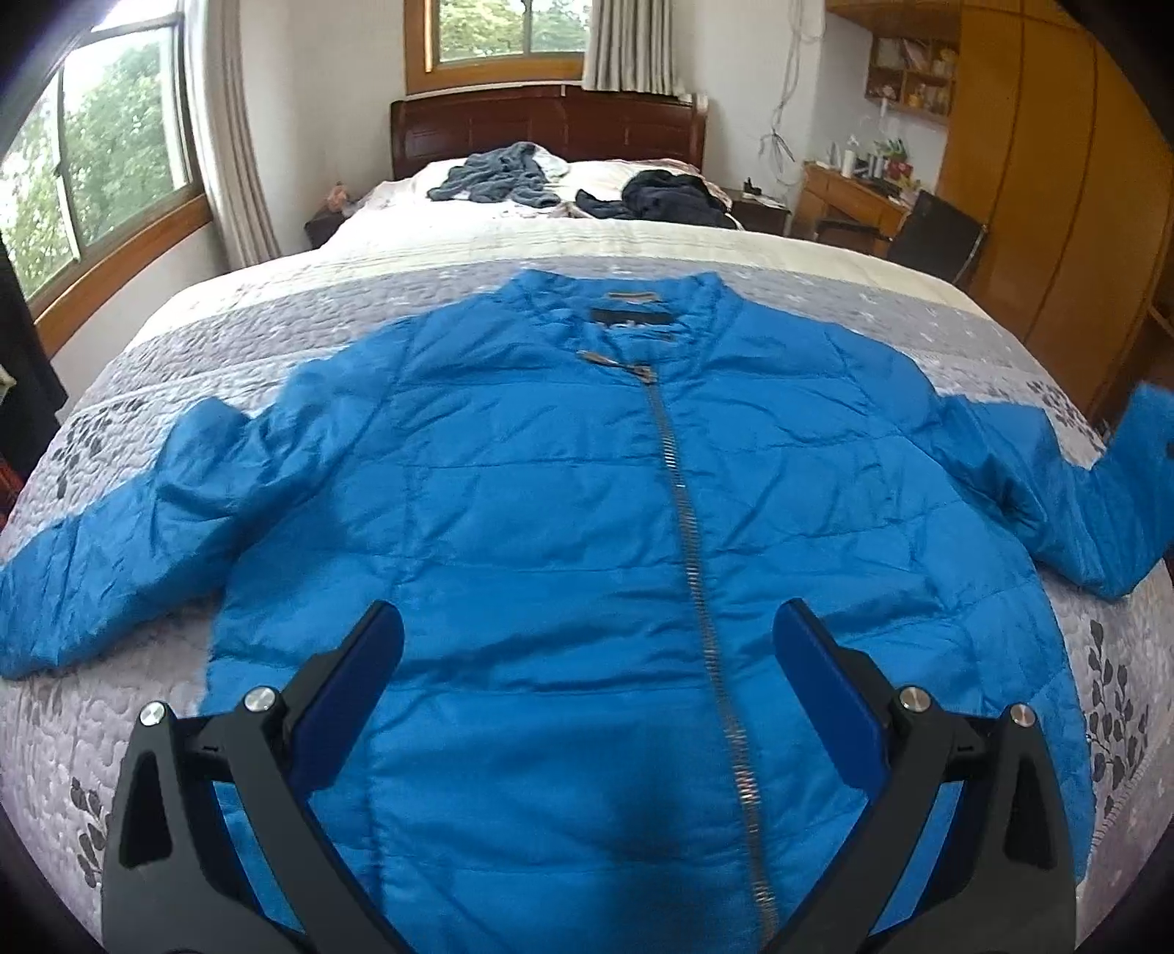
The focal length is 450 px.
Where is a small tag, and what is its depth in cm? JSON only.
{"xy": [609, 316], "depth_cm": 33.6}
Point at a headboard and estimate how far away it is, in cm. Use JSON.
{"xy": [577, 124], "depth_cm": 195.6}
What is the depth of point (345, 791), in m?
0.117
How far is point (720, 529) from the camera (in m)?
0.213
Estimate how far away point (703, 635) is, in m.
0.174
